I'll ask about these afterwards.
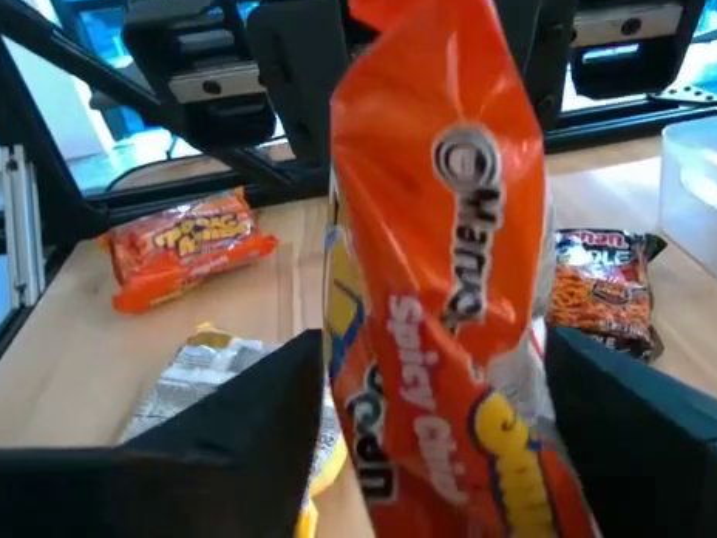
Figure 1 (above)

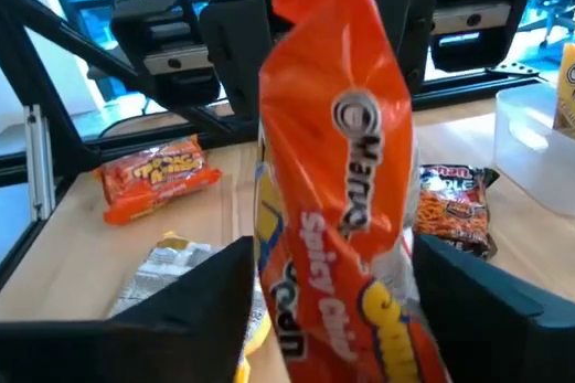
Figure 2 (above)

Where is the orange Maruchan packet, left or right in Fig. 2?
Left.
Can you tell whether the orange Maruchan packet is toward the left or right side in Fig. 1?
Left.
